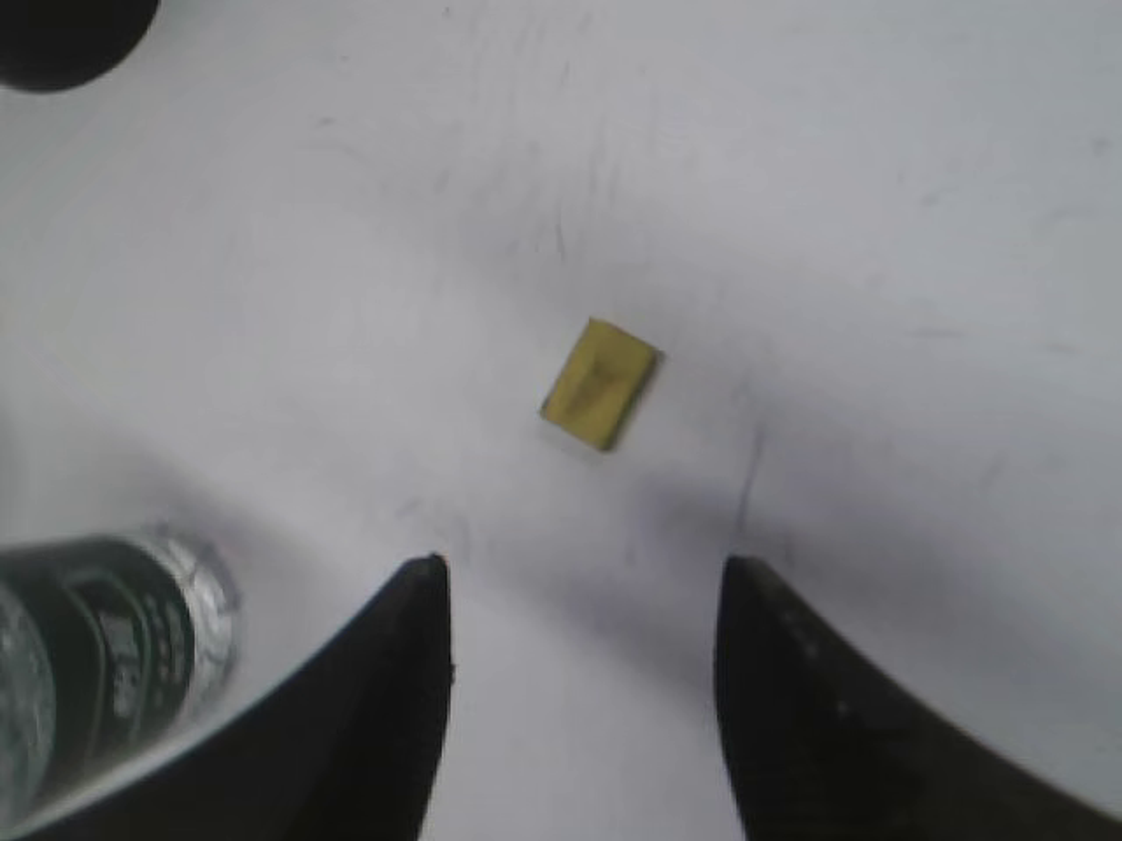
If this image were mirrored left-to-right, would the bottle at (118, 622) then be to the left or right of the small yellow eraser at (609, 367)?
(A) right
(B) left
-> A
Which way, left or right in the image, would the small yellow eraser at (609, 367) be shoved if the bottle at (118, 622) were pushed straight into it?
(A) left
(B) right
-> B
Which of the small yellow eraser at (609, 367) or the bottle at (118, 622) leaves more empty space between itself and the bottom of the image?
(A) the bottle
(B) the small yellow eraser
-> B
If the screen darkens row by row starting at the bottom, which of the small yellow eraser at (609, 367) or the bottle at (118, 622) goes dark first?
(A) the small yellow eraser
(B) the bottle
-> B
